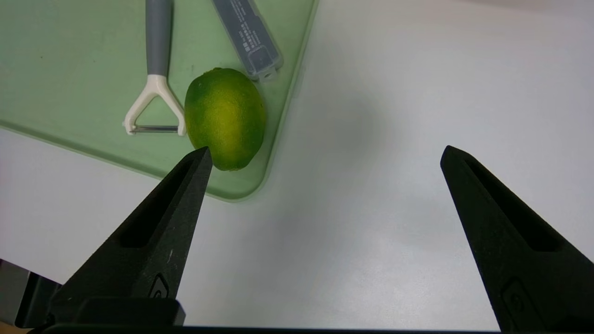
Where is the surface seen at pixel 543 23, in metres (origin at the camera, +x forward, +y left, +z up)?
(0.248, -0.203, 0.121)

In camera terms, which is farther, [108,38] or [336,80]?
[108,38]

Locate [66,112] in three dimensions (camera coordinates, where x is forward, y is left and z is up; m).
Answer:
(0.323, 0.253, 0.061)

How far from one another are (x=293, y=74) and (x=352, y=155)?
0.305 feet

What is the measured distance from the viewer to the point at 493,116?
25.2cm

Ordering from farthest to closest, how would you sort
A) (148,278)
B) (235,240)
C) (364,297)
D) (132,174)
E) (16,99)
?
(16,99) > (132,174) > (235,240) > (364,297) > (148,278)

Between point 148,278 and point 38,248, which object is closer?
point 148,278

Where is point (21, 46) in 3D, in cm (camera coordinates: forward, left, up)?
(33.7, 31.3, 13.8)

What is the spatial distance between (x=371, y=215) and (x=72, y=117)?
1.076 feet

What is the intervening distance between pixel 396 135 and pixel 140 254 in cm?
23.6

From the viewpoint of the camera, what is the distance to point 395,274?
260mm

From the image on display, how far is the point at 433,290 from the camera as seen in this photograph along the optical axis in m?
0.254

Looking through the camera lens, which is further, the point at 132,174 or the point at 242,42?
the point at 132,174

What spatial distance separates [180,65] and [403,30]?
21.5 cm

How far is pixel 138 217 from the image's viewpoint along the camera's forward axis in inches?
3.08

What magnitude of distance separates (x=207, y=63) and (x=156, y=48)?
4.9 centimetres

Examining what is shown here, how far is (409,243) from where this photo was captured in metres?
0.259

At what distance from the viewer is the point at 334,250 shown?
27.0 cm

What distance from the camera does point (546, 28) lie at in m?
0.248

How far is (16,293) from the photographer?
0.444 meters

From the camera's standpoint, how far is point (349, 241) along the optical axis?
26.8 centimetres

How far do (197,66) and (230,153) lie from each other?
12.0 centimetres

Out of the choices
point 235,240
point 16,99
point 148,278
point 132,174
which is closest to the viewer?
point 148,278
